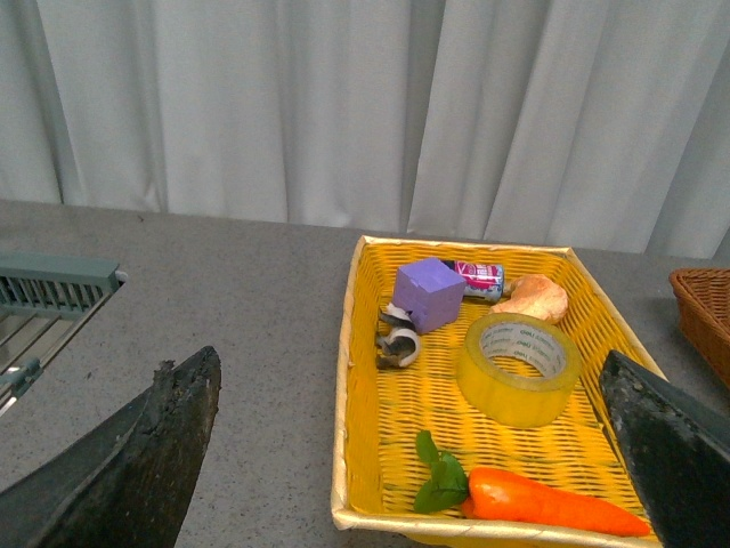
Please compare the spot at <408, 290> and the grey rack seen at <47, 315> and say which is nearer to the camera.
The spot at <408, 290>.
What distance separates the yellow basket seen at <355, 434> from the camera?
13.6 inches.
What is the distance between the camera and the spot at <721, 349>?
18.5 inches.
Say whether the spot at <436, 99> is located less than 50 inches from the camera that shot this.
Yep.
